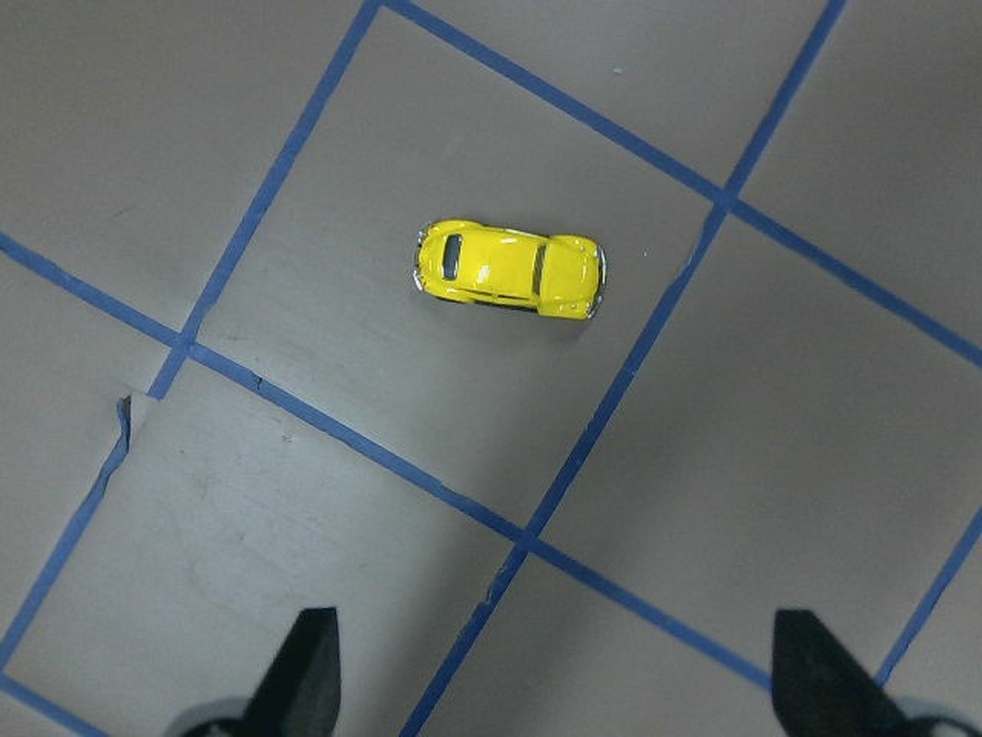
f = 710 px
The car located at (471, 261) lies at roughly 15.6 inches from the camera.
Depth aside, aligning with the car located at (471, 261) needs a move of 1.1 inches left and 3.6 inches up.
